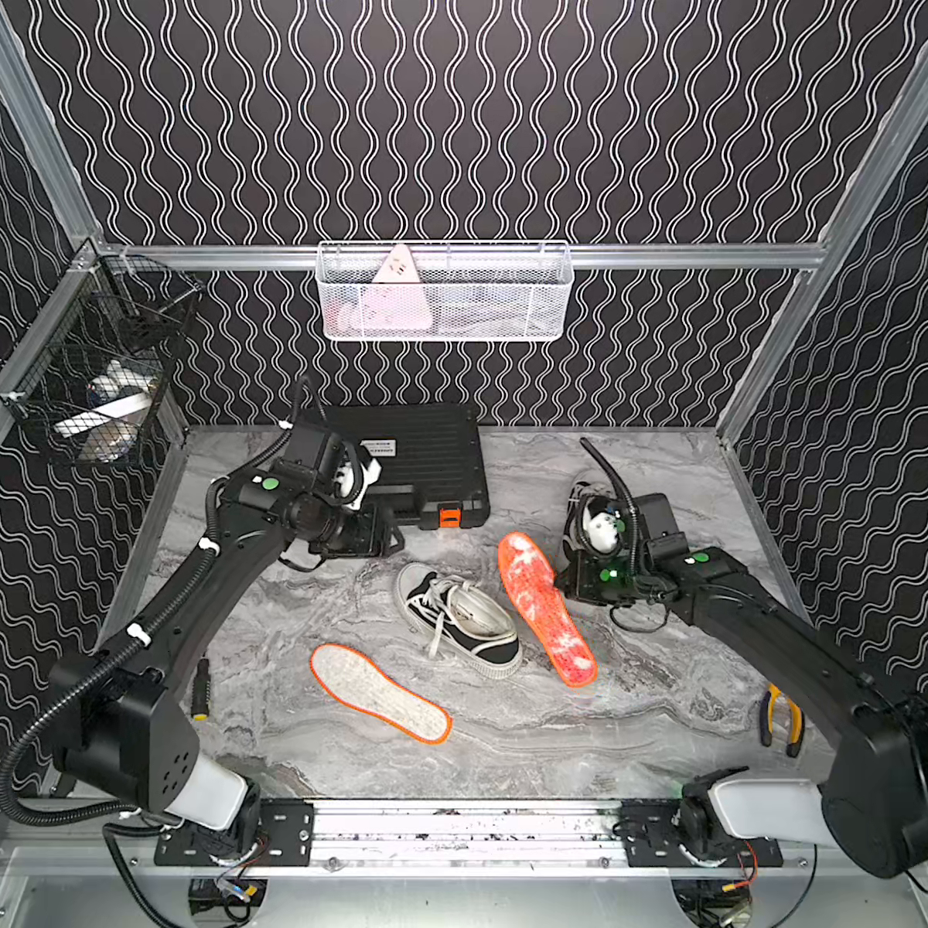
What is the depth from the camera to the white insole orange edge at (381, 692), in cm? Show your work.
Opposite edges: (312, 653), (450, 732)
Physical size ≈ 24.5 cm
Size in pixels = sqrt((450 - 312)^2 + (732 - 653)^2) = 159 px
Focal length ≈ 580 px
Depth = focal length * physical size / size in pixels = 580 * 24.5 / 159 = 89.4 cm
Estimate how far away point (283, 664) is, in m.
0.913
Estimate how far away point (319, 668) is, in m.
0.904
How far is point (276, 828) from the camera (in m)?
0.782
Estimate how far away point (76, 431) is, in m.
0.751
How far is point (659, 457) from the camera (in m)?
1.190
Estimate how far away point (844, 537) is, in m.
0.916
